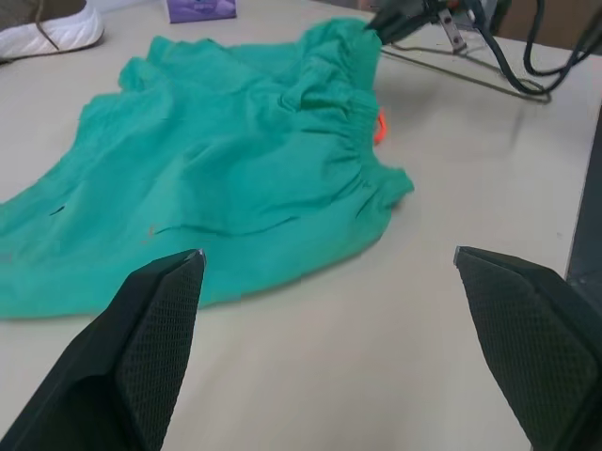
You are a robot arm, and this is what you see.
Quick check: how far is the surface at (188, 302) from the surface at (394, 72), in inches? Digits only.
18.4
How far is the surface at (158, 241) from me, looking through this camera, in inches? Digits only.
8.8
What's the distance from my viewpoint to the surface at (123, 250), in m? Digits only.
0.228
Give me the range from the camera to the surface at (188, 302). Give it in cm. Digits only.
8.9
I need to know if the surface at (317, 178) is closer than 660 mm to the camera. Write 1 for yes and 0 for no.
1
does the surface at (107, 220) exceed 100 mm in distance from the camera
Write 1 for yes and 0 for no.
1
